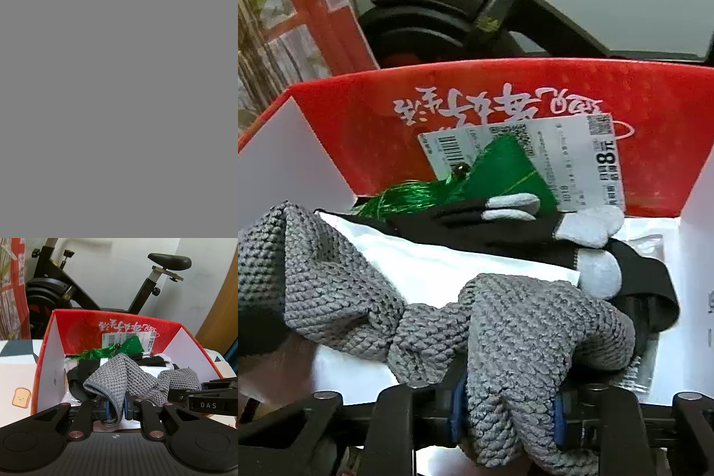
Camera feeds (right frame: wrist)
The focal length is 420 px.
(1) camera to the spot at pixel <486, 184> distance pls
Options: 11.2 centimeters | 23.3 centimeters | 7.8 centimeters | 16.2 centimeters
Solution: 23.3 centimeters
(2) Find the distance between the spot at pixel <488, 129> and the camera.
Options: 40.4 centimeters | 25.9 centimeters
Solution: 25.9 centimeters
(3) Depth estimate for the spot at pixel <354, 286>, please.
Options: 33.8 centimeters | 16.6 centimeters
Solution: 16.6 centimeters
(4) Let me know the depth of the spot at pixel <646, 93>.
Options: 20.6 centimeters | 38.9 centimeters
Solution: 20.6 centimeters
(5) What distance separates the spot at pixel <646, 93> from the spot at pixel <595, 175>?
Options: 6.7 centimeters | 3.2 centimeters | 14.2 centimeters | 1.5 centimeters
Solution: 6.7 centimeters
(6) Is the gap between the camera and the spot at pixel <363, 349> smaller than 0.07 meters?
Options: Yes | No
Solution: No
